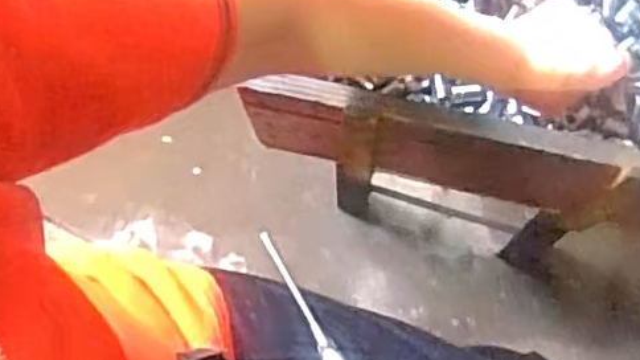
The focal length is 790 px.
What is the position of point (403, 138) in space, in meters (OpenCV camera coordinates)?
(0.057, -0.029, 0.529)

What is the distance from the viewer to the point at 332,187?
1041 mm

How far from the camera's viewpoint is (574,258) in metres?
0.999

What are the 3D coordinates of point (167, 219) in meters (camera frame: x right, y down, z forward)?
(-0.196, 0.049, 1.056)

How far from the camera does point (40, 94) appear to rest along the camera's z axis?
0.260m

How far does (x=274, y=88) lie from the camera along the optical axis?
50.5 cm

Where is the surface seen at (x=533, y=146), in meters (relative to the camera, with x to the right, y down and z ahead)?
(0.138, -0.022, 0.500)

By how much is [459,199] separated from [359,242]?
0.463ft

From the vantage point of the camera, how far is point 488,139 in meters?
0.508

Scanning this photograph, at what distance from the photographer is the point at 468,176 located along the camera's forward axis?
23.40 inches

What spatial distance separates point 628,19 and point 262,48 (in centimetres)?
35.6

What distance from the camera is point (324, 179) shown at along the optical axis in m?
1.045

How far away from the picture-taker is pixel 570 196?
57.8 centimetres

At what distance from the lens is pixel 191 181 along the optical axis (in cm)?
106.3
